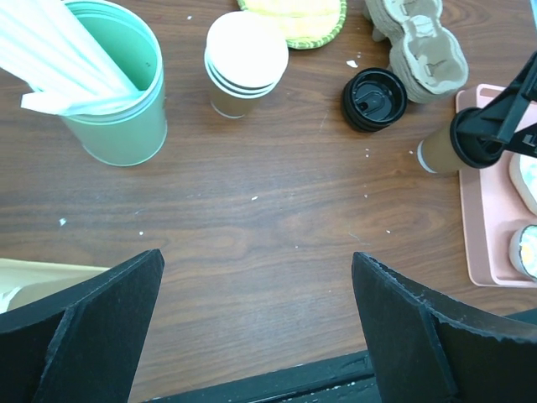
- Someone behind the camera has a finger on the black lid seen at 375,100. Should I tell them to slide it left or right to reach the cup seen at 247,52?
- left
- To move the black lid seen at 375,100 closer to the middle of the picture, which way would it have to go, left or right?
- left
